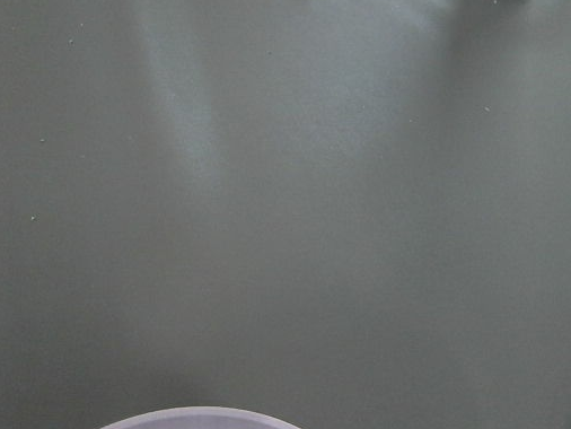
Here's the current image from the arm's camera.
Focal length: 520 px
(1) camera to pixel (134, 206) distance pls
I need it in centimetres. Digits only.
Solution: 35.0
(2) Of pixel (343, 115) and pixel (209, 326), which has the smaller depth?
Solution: pixel (209, 326)
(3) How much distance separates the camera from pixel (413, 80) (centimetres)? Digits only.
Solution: 43.6
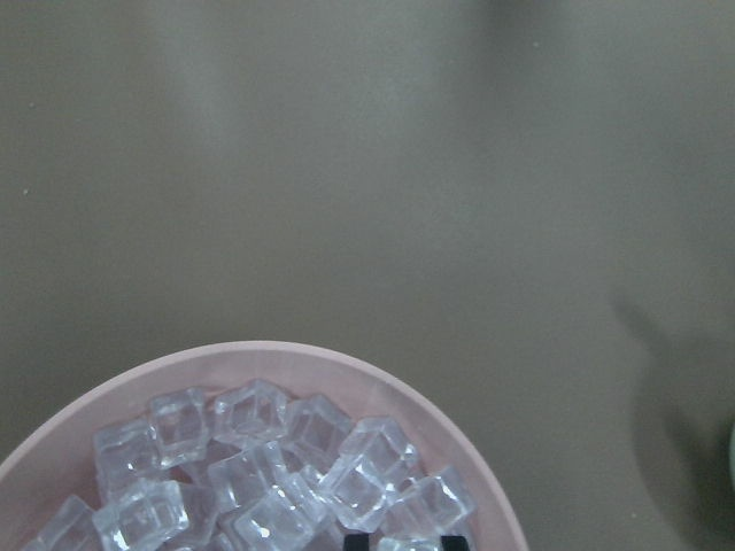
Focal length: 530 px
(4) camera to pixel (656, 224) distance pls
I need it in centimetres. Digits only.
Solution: 37.8
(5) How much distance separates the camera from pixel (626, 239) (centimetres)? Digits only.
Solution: 36.9
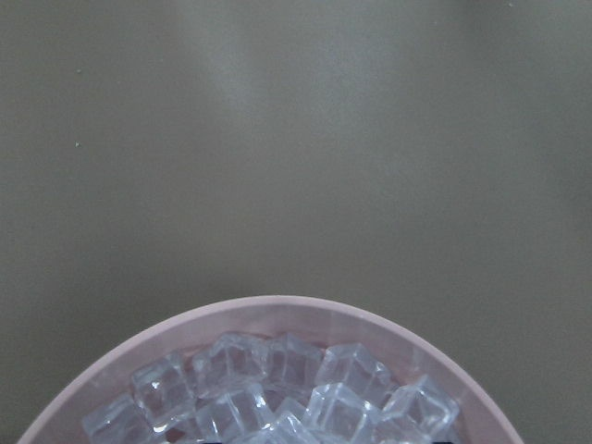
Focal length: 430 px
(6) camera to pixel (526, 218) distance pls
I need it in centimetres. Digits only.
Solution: 29.5
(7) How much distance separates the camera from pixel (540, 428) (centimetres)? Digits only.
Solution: 25.1
